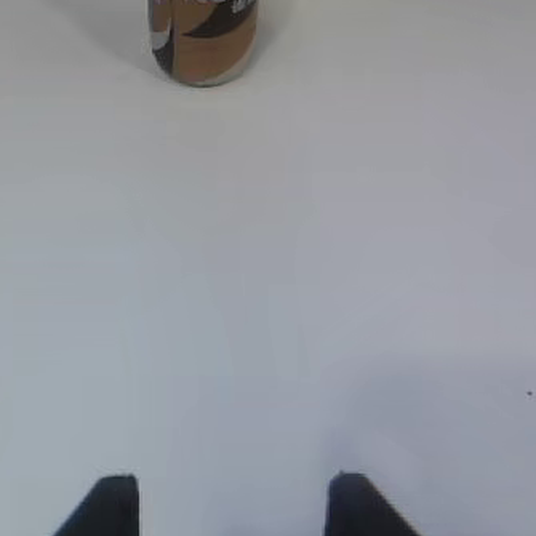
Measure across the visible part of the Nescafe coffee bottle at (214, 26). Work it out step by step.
Actual size ≈ 5.7 cm
Endpoints: (151, 26), (255, 26)
Apparent size = 255 - 151 = 104 px
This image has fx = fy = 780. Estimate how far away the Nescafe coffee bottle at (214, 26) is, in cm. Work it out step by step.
Distance from the camera = focal length · actual size / apparent size = 780 · 5.7 / 104 = 42.8 cm
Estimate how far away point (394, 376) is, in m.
0.369
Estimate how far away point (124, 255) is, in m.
0.393
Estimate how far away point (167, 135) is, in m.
0.432
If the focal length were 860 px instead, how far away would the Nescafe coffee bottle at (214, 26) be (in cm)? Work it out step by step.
Distance from the camera = focal length · actual size / apparent size = 860 · 5.7 / 104 = 47.1 cm
